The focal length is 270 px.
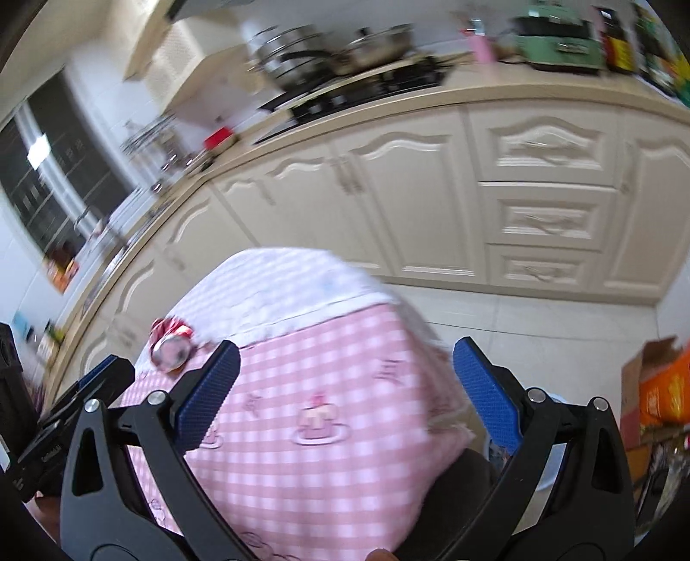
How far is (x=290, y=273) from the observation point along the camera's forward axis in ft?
1.23

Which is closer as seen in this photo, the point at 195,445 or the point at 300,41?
the point at 195,445

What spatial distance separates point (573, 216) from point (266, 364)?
2.586ft

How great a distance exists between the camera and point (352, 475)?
0.16m

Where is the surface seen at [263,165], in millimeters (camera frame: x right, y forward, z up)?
(-322, 944, 389)

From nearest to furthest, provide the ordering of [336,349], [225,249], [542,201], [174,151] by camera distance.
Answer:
1. [336,349]
2. [542,201]
3. [225,249]
4. [174,151]

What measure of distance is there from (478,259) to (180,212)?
1.31m

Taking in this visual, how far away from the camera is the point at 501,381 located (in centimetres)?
7.6

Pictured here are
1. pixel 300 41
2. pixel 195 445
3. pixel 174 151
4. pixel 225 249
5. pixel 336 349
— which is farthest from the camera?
pixel 174 151

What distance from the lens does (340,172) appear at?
32.24 inches

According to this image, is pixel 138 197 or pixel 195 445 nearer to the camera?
pixel 195 445

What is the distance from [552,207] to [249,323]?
0.75 meters

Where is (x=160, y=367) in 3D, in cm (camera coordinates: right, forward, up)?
(-28.1, 30.8, -15.4)

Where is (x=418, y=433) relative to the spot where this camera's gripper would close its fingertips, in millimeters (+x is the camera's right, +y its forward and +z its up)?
(53, 38, -90)

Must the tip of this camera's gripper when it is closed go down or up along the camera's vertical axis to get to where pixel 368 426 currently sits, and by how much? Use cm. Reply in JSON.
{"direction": "down", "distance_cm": 9.2}

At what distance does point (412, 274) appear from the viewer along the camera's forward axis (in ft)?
3.51

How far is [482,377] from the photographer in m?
0.09

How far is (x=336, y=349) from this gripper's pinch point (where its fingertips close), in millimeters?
134

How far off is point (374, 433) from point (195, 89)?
2039mm

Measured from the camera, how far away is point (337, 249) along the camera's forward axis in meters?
1.18

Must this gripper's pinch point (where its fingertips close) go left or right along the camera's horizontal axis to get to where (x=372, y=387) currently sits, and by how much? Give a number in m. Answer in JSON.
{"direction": "right", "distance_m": 0.021}

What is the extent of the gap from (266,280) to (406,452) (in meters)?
0.31

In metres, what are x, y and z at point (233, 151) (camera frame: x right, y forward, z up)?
(-0.605, 1.231, 0.608)

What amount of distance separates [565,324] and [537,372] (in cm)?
22.0

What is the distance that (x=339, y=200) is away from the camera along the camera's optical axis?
92.6 cm

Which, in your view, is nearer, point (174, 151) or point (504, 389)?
point (504, 389)

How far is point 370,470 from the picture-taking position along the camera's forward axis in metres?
0.16
